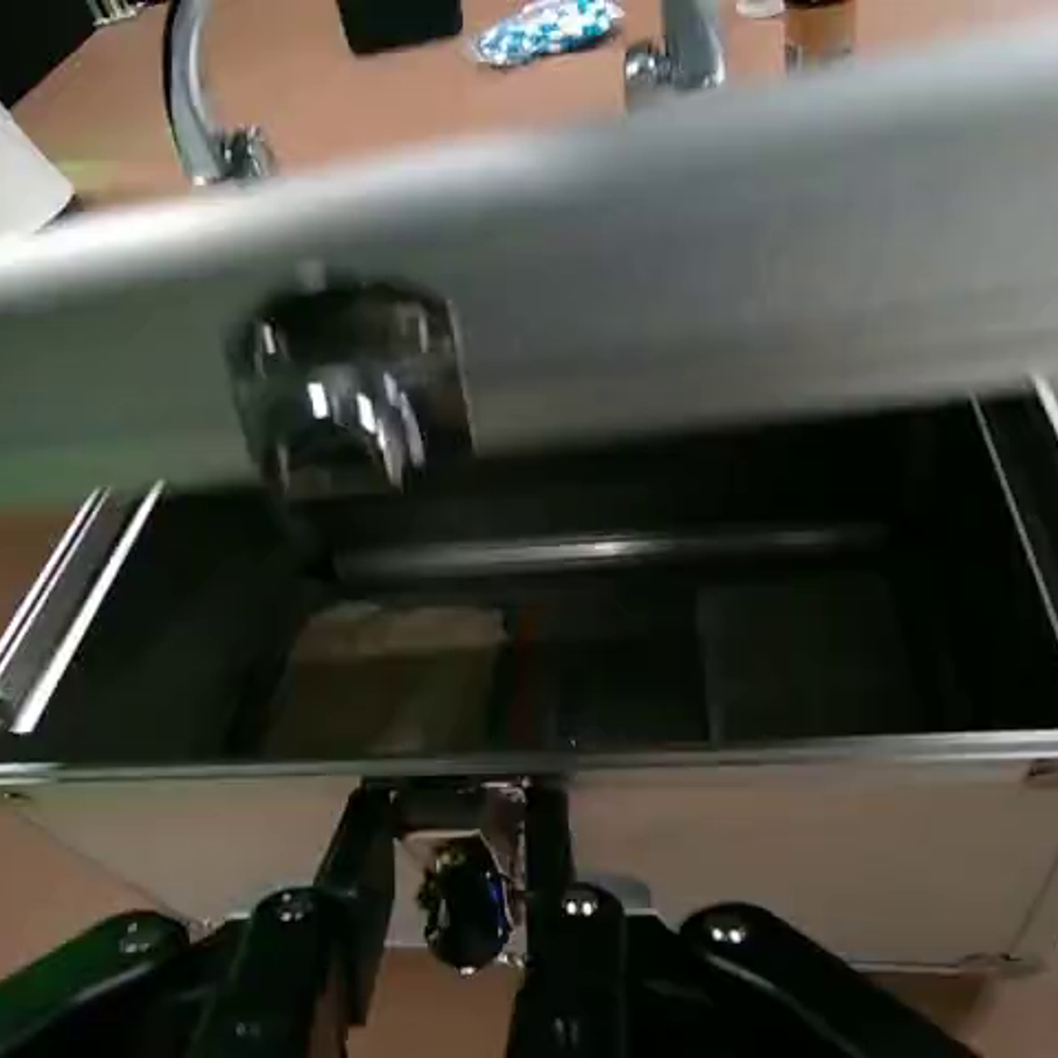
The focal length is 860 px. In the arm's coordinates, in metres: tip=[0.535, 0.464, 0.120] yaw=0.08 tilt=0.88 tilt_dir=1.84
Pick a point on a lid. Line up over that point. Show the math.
Lid: pixel (530, 245)
Where the gripper would land: (463, 831)
Gap right in the image ≈ 0.032 m
Gap up in the image ≈ 0.050 m
Image right, in the arm's axes = (cos(yaw), sin(yaw)) = (cos(0.08), sin(0.08)) = (0.997, 0.080)
Image up, in the arm's axes = (-sin(yaw), cos(yaw)) = (-0.080, 0.997)
Move = gap right × image right + gap up × image up = 0.032 × (0.997, 0.080) + 0.050 × (-0.080, 0.997) = (0.028, 0.052) m
Target = tip + move = (0.535, 0.464) + (0.028, 0.052) = (0.563, 0.516) m
Distance to move = √(0.028² + 0.052²) = 0.059 m
Lined up before moving (within 0.02 m)? 0.059 ≥ 0.02, so no
